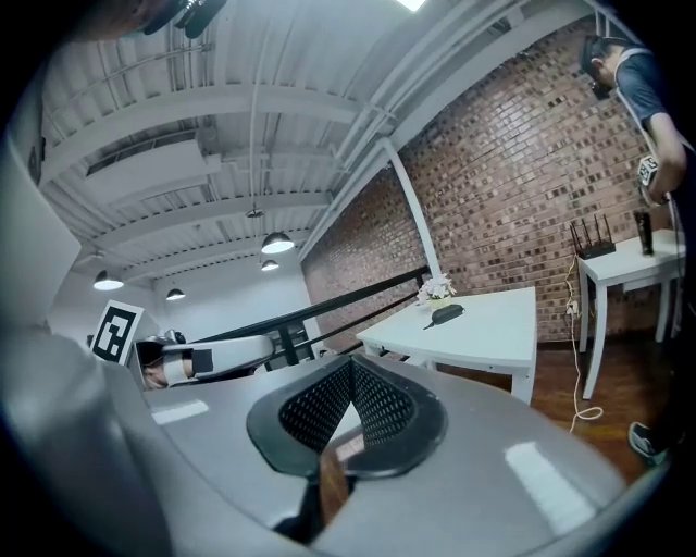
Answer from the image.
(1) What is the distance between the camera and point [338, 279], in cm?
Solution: 377.2 centimeters
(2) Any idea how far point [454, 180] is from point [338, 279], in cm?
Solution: 296.8 centimeters
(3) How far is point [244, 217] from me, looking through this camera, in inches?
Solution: 119.1 inches
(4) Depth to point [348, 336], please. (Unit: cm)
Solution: 398.2 centimeters
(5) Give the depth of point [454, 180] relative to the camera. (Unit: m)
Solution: 1.265 meters
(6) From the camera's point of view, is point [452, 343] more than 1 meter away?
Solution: no
